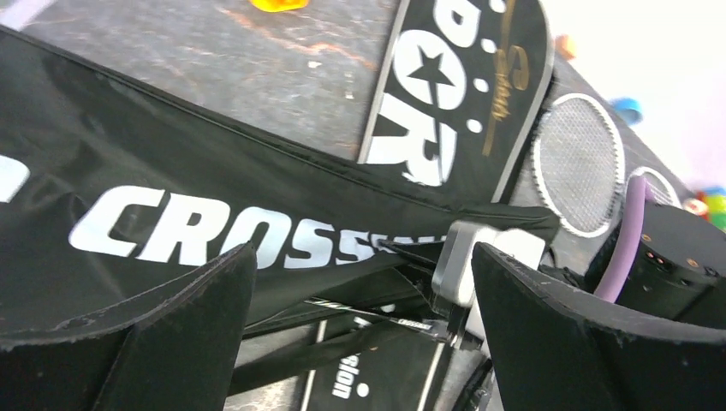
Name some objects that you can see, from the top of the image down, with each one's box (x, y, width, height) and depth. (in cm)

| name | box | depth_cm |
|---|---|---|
| orange plastic object | [556, 34, 21, 27] | 59.2 |
| badminton racket | [532, 93, 93, 145] | 55.4 |
| blue plastic object | [610, 98, 33, 28] | 64.0 |

